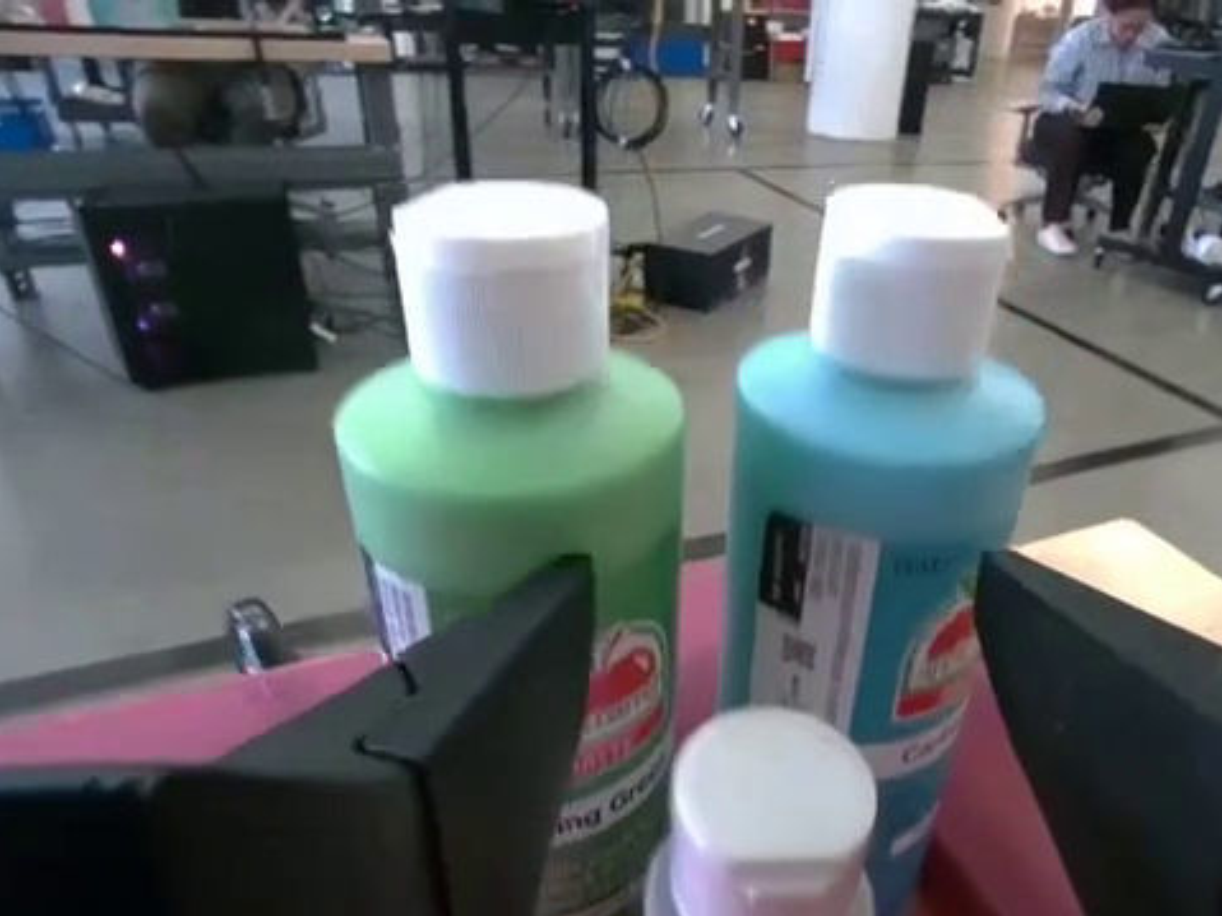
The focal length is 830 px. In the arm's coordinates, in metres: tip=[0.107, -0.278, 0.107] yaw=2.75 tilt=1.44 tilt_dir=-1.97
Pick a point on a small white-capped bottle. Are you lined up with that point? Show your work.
Small white-capped bottle: pixel (771, 805)
Where the gripper would land if lowered vertically: (800, 705)
Gap right in the image ≈ -0.005 m
Gap up in the image ≈ -0.016 m
Image right, in the arm's axes = (cos(yaw), sin(yaw)) = (cos(2.75), sin(2.75)) = (-0.924, 0.382)
Image up, in the arm's axes = (-sin(yaw), cos(yaw)) = (-0.382, -0.924)
Move = gap right * image right + gap up * image up = -0.005 * (-0.924, 0.382) + (-0.016) * (-0.382, -0.924) = (0.011, 0.013) m
Goal = tip + move = (0.107, -0.278) + (0.011, 0.013) = (0.118, -0.265) m
Distance to move = sqrt(0.011^2 + 0.013^2) = 0.017 m
Lined up (within 0.02 m)? 0.017 < 0.02, so yes
